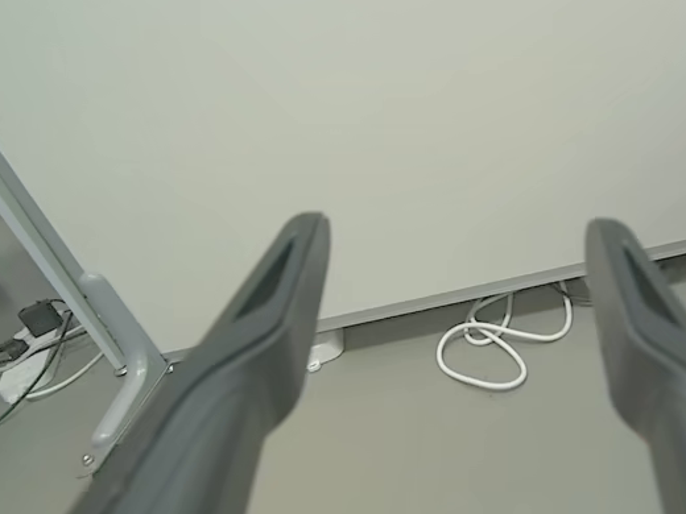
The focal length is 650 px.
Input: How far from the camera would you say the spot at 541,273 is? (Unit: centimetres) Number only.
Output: 82.6
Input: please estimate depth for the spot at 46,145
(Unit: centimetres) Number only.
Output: 89.5
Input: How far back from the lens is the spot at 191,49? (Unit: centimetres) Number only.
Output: 76.3
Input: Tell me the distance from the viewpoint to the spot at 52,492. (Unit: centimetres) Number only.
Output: 105.2
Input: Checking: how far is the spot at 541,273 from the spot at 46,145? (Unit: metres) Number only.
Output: 0.659
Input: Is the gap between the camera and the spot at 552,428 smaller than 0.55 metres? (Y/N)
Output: N
